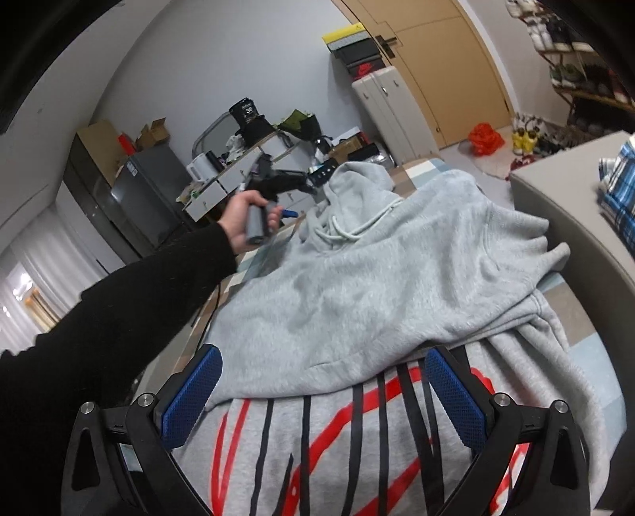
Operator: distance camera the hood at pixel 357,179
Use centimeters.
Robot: Looks like 41.4 cm.
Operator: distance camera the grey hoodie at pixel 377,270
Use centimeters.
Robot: Looks like 25.6 cm.
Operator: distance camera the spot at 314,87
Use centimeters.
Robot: Looks like 132.7 cm.
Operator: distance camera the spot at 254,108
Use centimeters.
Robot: Looks like 115.3 cm.
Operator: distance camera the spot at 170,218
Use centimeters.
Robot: Looks like 156.2 cm.
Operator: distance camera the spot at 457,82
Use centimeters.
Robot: Looks like 110.6 cm.
